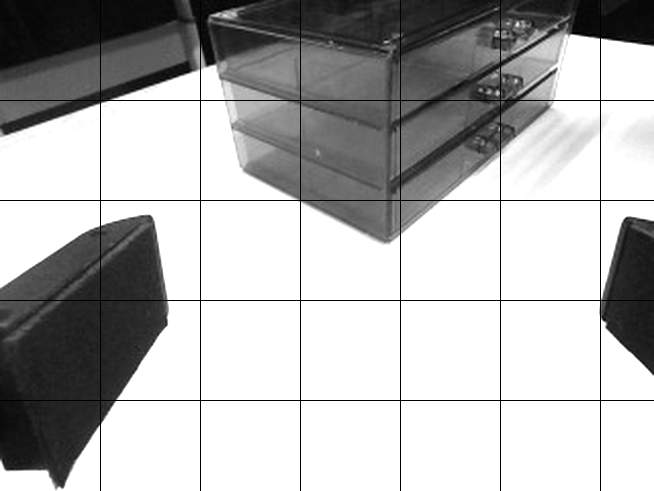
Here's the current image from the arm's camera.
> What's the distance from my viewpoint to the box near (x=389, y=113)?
20.3 centimeters
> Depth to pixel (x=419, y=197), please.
25.5 centimeters
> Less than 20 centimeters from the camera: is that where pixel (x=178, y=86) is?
Nope
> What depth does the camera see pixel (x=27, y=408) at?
5.9 centimeters
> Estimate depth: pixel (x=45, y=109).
160.3 centimeters
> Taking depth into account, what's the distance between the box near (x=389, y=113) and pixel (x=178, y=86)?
34.8 centimeters
